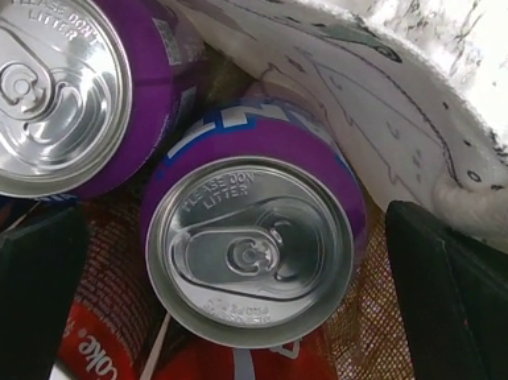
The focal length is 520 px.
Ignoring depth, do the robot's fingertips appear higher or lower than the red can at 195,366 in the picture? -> higher
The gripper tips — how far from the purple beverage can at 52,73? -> around 0.062 m
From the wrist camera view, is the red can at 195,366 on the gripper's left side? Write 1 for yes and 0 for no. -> 1
